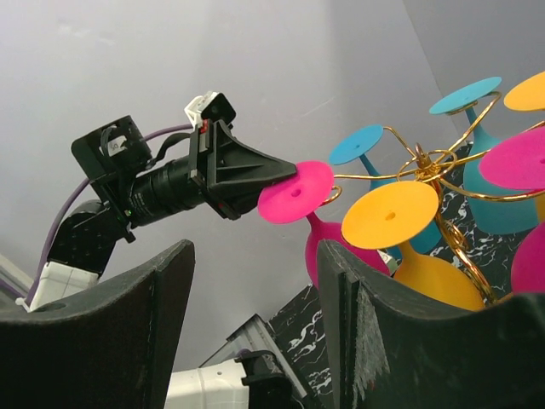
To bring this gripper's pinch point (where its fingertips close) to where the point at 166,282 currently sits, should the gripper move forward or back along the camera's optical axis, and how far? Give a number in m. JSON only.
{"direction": "back", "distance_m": 0.043}

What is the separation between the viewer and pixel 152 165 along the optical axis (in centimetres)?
37.4

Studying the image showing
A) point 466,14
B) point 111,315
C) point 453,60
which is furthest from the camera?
point 453,60

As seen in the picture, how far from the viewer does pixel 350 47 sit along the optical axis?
768mm

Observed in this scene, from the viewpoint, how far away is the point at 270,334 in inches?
29.66

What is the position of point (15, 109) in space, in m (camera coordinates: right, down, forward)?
(-0.457, -0.174, 0.587)

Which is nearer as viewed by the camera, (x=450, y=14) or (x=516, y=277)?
(x=516, y=277)

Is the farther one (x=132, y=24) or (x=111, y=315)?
(x=132, y=24)

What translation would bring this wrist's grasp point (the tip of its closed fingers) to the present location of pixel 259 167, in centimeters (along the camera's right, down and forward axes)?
(-0.6, -5.7, 18.3)

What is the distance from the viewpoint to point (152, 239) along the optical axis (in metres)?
0.713

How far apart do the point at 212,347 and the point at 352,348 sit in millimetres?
799

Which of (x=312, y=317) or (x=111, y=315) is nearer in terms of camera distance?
(x=111, y=315)

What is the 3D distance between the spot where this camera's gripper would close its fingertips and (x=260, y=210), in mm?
153

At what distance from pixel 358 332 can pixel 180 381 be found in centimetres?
44.4

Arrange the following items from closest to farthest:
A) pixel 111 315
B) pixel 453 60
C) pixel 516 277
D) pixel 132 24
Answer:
1. pixel 111 315
2. pixel 516 277
3. pixel 132 24
4. pixel 453 60

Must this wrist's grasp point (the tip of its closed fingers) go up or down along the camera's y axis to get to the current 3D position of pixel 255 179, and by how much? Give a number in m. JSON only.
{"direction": "up", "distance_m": 0.044}

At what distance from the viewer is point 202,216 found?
29.01 inches

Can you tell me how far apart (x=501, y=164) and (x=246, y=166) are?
0.694 ft

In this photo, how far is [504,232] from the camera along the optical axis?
384 millimetres

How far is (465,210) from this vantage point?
707 millimetres

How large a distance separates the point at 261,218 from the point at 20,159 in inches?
18.95

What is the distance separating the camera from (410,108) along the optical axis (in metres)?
0.859

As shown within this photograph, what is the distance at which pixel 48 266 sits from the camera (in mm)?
355

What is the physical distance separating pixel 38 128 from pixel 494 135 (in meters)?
1.009

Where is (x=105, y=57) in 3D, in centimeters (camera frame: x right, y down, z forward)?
(-31.1, -27.8, 61.4)

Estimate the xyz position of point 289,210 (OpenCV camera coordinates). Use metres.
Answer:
(0.013, 0.003, 0.282)

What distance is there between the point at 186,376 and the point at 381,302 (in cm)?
46.4
